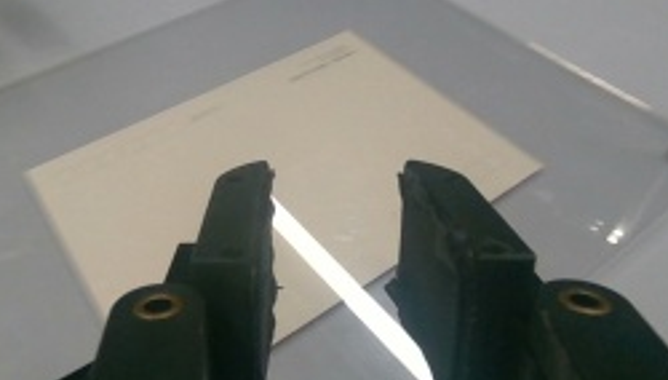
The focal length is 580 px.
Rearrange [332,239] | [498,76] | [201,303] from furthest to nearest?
[498,76] > [332,239] > [201,303]

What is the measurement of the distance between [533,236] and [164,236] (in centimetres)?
14.7

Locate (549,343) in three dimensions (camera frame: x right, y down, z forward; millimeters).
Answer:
(23, 17, 66)

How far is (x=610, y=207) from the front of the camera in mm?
248

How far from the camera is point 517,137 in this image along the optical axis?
0.275 metres

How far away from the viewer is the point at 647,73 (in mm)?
311

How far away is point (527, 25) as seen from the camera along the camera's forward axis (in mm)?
337

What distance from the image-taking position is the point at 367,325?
209mm

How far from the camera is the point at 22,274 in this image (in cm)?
21.6

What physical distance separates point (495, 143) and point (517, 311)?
0.206 meters

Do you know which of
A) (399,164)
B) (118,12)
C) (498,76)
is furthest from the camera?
(118,12)

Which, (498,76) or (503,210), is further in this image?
(498,76)

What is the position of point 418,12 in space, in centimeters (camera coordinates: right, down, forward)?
(4.9, -10.5, 34.5)

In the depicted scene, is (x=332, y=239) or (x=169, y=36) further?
(x=169, y=36)

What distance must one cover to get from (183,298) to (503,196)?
0.202m

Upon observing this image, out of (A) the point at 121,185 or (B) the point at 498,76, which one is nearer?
(A) the point at 121,185

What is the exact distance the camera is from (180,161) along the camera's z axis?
258mm

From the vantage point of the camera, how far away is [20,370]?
19.1cm

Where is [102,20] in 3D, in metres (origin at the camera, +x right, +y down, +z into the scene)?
(-0.137, -0.101, 0.332)

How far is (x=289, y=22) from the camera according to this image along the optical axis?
0.333 m

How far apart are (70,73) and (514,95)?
0.754ft

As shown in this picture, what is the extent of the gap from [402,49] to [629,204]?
0.449 feet

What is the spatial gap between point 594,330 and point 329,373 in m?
0.141
